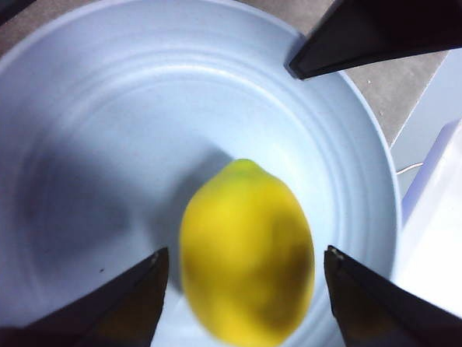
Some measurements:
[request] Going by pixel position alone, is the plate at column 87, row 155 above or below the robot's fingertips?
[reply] Above
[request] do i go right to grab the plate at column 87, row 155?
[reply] No
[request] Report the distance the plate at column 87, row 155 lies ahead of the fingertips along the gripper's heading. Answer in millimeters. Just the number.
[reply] 68
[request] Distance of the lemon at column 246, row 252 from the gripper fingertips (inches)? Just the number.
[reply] 0.1
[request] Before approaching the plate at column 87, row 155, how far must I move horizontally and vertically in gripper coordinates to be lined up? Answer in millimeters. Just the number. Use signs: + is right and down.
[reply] -85, -21
